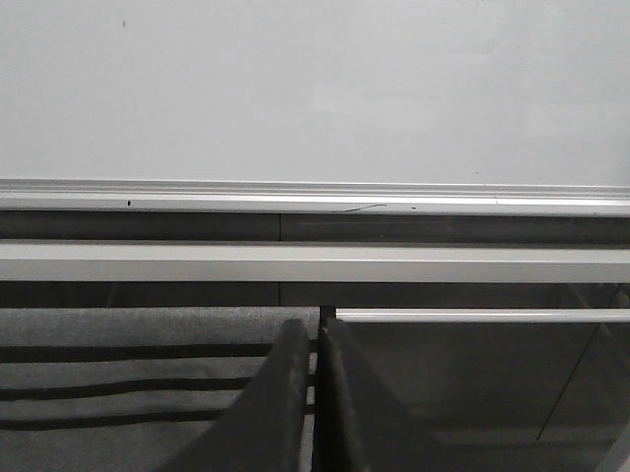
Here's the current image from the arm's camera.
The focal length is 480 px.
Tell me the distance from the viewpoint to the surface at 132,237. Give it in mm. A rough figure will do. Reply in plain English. It's roughly 310 millimeters from the lens.
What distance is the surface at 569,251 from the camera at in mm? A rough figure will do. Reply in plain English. Roughly 323 millimeters.
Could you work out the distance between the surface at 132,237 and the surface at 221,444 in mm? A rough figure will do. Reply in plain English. That's roughly 267 millimeters.
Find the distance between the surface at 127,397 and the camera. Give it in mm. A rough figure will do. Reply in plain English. 377 millimeters, roughly.
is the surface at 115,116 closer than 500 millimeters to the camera yes
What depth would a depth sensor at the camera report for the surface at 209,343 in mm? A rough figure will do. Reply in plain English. Depth: 352 millimeters.
